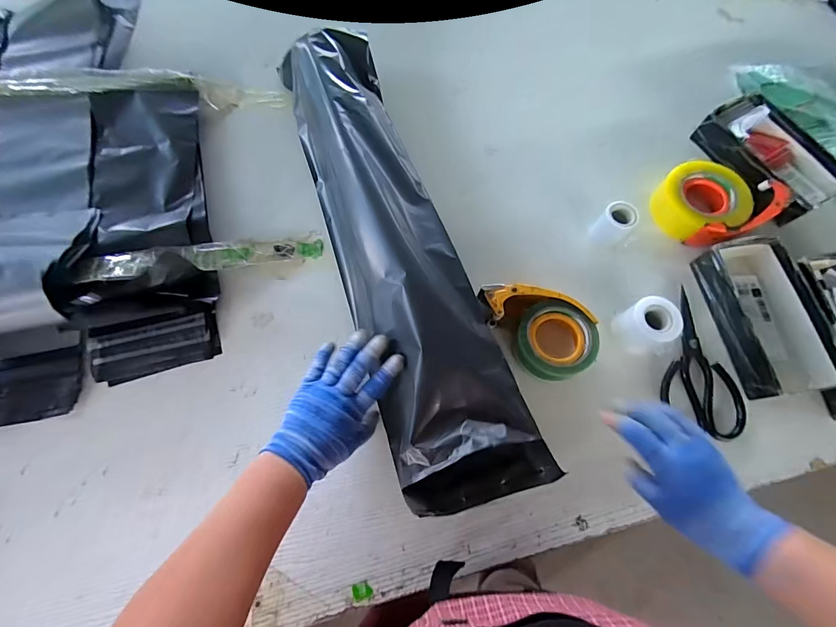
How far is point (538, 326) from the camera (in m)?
0.513
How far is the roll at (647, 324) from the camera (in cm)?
54.6
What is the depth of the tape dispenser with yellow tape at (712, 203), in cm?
62.3
